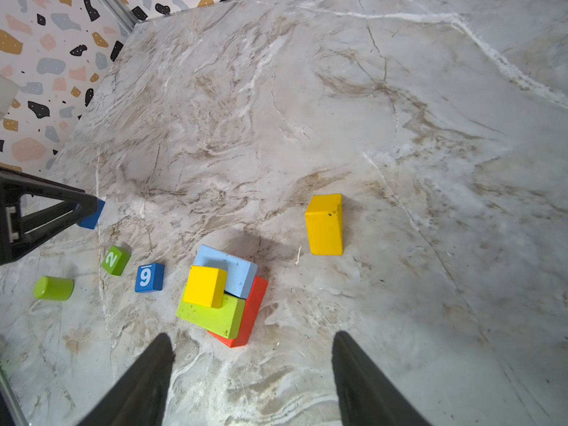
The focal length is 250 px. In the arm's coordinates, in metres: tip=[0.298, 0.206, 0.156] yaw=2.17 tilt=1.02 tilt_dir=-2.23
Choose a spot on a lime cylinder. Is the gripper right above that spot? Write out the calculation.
Lime cylinder: at (53, 287)
Where the gripper would land: (323, 343)
Gap right in the picture ~ -0.365 m
Gap up in the picture ~ 0.066 m
Picture right, in the arm's axes = (cos(yaw), sin(yaw)) = (cos(2.17), sin(2.17)) = (-0.564, 0.826)
Picture up, in the arm's axes = (-sin(yaw), cos(yaw)) = (-0.826, -0.564)
Move = gap right * picture right + gap up * picture up = -0.365 * (-0.564, 0.826) + 0.066 * (-0.826, -0.564) = (0.151, -0.339) m
Goal = tip + move = (0.298, 0.206) + (0.151, -0.339) = (0.449, -0.133) m
Distance to move = sqrt(0.151**2 + (-0.339)**2) = 0.371 m
Lined up (within 0.02 m)? 0.371 >= 0.02, so no
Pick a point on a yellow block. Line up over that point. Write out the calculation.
Yellow block: at (324, 223)
Where the gripper would land: (323, 343)
Gap right in the picture ~ 0.018 m
Gap up in the picture ~ 0.088 m
Picture right, in the arm's axes = (cos(yaw), sin(yaw)) = (cos(2.17), sin(2.17)) = (-0.564, 0.826)
Picture up, in the arm's axes = (-sin(yaw), cos(yaw)) = (-0.826, -0.564)
Move = gap right * picture right + gap up * picture up = 0.018 * (-0.564, 0.826) + 0.088 * (-0.826, -0.564) = (-0.083, -0.035) m
Goal = tip + move = (0.298, 0.206) + (-0.083, -0.035) = (0.215, 0.171) m
Distance to move = sqrt((-0.083)**2 + (-0.035)**2) = 0.090 m
Lined up to begin with (within 0.02 m)? 0.090 >= 0.02, so no
